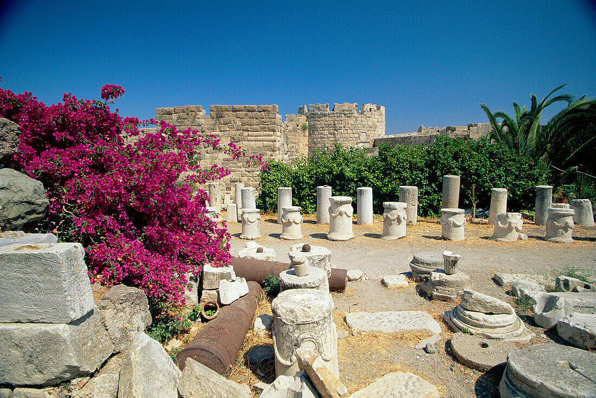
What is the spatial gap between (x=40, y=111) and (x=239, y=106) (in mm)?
9636

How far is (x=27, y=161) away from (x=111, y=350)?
2.54m

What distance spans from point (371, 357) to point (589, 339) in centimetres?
249

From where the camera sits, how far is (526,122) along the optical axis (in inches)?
578

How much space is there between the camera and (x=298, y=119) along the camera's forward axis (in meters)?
19.7

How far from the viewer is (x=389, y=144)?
566 inches

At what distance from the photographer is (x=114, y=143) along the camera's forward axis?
4566mm

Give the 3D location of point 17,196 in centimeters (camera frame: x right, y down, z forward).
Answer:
(-288, -3, 332)

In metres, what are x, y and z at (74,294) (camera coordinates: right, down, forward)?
(-1.80, 0.77, 2.61)

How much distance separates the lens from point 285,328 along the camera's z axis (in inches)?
136

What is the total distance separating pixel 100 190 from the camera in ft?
12.4

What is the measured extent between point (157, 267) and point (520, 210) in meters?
12.8

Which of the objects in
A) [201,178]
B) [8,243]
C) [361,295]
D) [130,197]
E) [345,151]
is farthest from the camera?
[345,151]

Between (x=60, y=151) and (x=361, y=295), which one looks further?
(x=361, y=295)

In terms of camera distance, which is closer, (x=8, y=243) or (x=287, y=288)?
(x=8, y=243)

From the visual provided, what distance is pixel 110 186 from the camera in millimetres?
3834

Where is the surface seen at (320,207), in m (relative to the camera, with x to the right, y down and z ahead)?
(0.78, 0.31, 11.23)

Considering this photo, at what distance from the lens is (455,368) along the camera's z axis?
3.72 metres

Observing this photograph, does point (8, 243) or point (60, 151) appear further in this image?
point (60, 151)

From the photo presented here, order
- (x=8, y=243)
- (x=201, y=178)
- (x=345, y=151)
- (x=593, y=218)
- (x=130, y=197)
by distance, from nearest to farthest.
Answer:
(x=8, y=243)
(x=130, y=197)
(x=201, y=178)
(x=593, y=218)
(x=345, y=151)

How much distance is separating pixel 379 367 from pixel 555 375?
1681 millimetres

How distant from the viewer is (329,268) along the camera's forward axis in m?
5.88

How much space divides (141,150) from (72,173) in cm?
91
